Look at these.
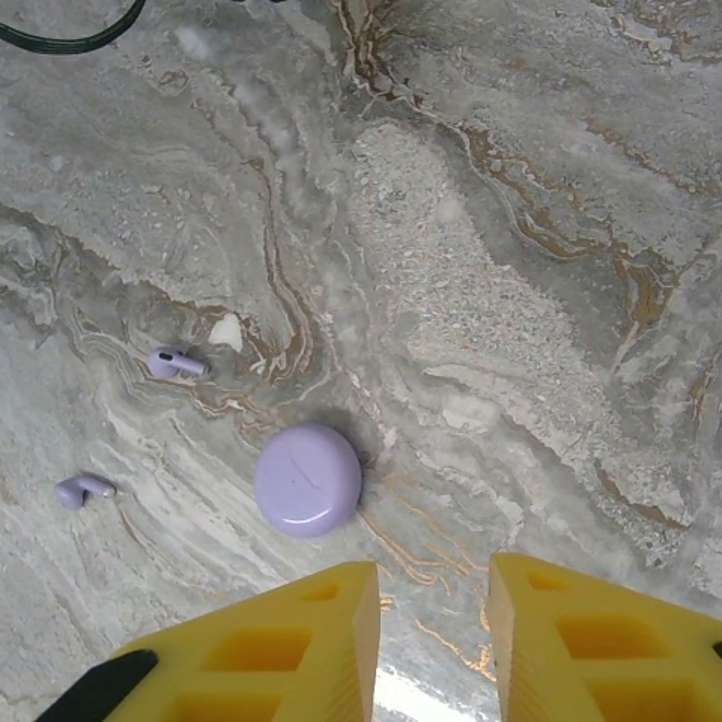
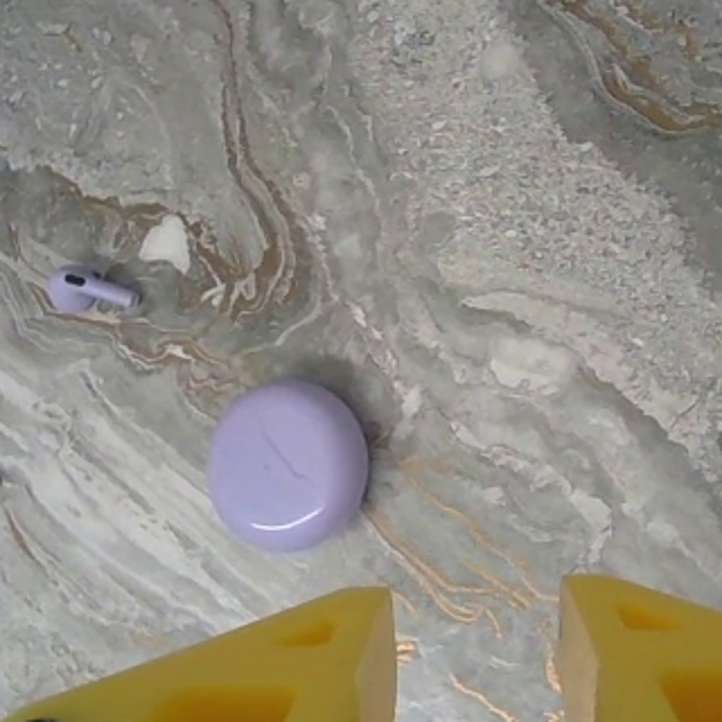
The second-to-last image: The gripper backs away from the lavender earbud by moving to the right.
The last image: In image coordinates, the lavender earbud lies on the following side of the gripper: left.
